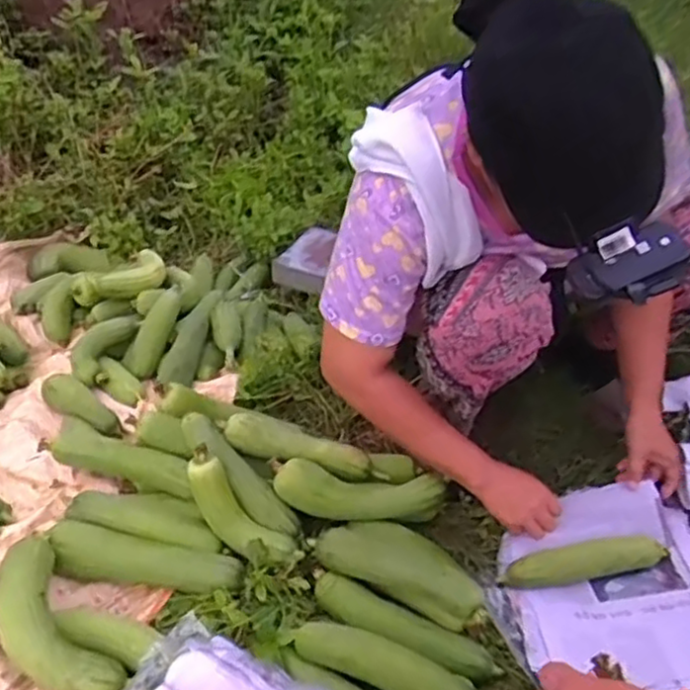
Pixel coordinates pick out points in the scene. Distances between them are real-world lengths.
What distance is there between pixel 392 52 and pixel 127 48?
2.315 ft

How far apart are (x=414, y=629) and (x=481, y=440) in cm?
35.3

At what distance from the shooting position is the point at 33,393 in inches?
48.37

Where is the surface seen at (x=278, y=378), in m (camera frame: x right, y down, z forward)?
(-0.113, 0.056, 1.197)

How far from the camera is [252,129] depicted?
6.111 ft

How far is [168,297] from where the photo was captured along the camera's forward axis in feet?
4.172

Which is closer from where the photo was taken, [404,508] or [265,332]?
[404,508]

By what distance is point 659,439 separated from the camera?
3.220ft

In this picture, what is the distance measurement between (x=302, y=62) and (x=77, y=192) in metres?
0.688

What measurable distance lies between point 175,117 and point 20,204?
1.498 ft

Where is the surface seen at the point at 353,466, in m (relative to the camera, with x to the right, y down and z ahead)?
(0.012, 0.179, 1.044)

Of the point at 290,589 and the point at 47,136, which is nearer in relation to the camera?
the point at 290,589

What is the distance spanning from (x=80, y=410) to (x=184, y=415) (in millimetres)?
244

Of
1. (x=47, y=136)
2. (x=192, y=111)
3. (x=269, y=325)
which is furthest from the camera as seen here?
(x=192, y=111)

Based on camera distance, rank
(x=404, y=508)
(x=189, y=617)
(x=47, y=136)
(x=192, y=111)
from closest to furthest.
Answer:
(x=189, y=617) → (x=404, y=508) → (x=47, y=136) → (x=192, y=111)

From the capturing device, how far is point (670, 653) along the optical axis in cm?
86.8

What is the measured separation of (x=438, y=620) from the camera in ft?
2.911

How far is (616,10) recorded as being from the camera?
55.9 cm

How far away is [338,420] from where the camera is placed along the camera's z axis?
1.201 meters

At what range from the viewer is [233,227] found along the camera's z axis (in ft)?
5.202

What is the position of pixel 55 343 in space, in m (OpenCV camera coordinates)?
(-0.541, -0.003, 1.321)

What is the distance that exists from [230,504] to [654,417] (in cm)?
60.2
